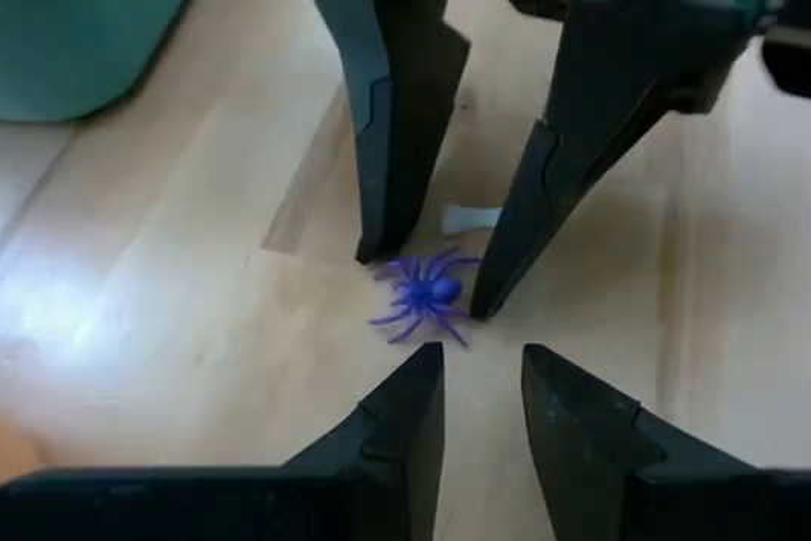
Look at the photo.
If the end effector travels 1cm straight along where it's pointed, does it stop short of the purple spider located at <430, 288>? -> yes
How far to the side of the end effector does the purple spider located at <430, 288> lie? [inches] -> left: 0.5in
